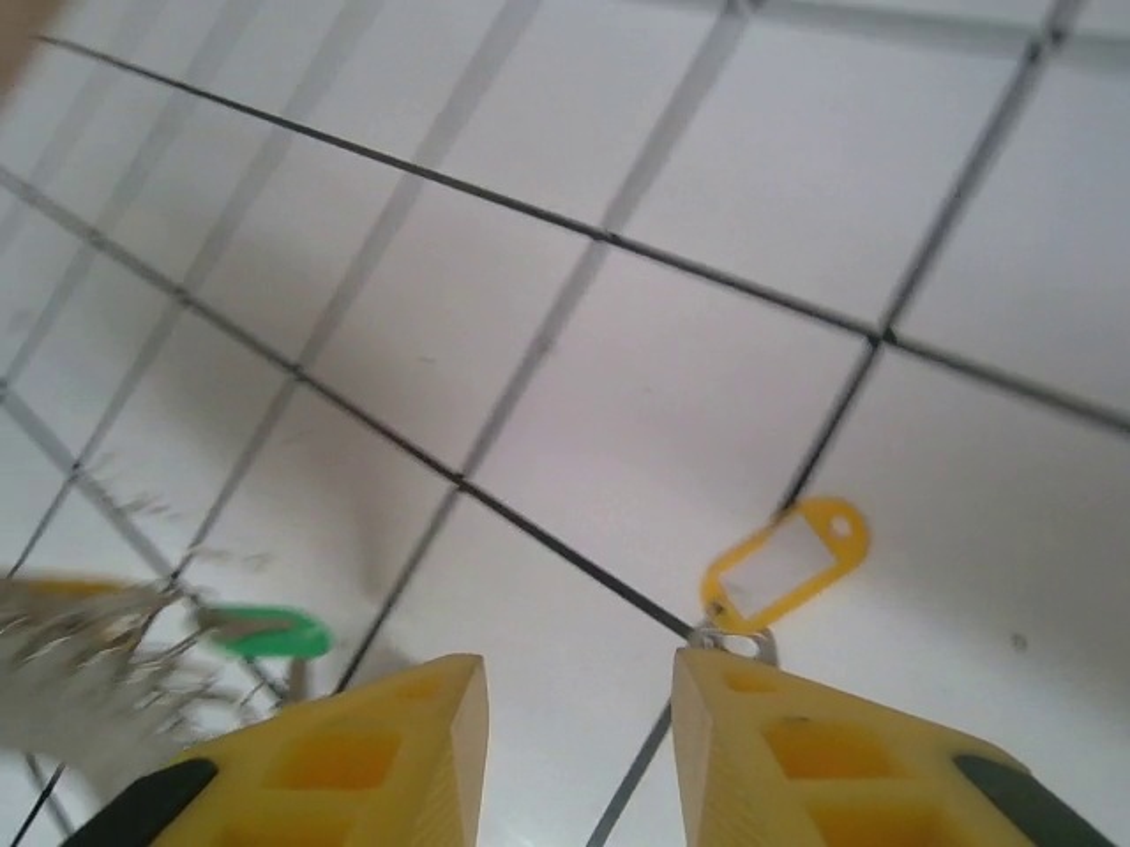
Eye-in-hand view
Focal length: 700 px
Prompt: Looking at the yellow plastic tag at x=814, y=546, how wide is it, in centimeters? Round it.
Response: Approx. 2cm.

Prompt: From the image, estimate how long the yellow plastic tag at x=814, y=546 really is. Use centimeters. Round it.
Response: Approx. 5cm.

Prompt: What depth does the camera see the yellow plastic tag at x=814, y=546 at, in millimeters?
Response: Approx. 189mm.

